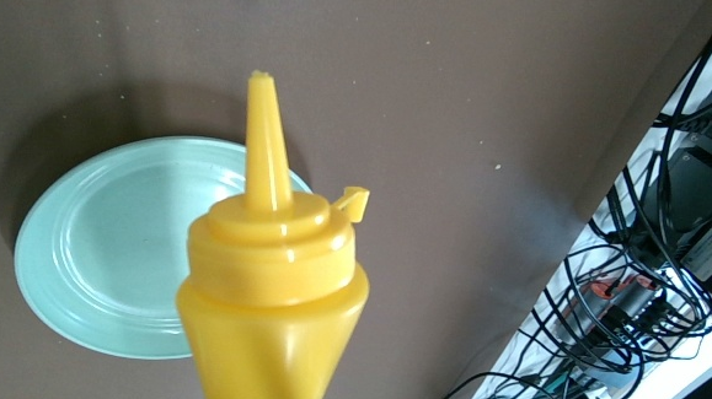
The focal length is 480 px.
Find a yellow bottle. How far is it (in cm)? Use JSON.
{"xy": [273, 295], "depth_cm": 9.5}
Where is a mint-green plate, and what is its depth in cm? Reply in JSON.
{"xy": [101, 252], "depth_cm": 31.3}
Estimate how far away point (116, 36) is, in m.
0.235
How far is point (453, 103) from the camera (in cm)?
33.3
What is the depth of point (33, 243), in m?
0.278
